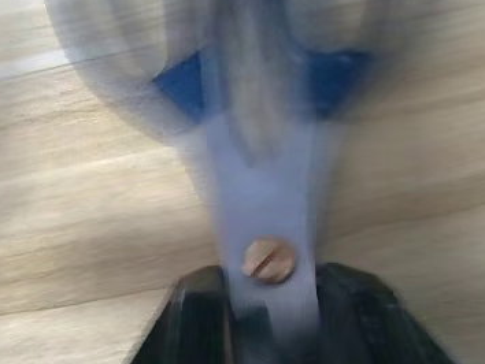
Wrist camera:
Find the depth of the scissors located at <263, 164>. [centimetres] A rough figure will do. Digits only.
11
i need the depth for the spot at <168, 213>
[centimetres] A rough figure will do. Digits only.
12
depth from camera for the spot at <85, 312>
[centimetres] A rough figure will do. Digits only.
12
Distance from the spot at <91, 252> to the scissors located at <263, 164>? [centimetres] A rough figure will do. Digits only.
4
